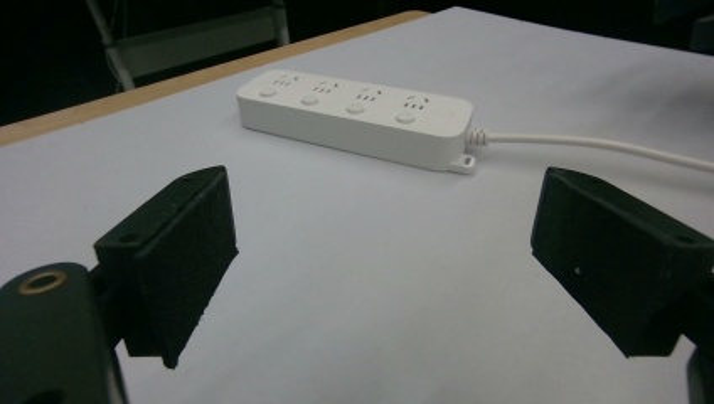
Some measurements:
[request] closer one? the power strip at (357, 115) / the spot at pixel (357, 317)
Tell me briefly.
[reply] The spot at pixel (357, 317) is in front.
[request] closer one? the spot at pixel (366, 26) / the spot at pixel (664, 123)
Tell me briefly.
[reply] The spot at pixel (664, 123) is in front.
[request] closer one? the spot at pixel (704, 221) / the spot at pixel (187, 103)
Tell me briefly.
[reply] The spot at pixel (704, 221) is in front.
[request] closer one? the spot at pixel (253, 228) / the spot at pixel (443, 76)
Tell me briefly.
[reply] The spot at pixel (253, 228) is in front.
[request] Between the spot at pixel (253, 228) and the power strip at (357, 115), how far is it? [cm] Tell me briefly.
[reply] approx 12 cm
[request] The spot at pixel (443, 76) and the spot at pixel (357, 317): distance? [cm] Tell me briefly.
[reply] Roughly 33 cm in a straight line.
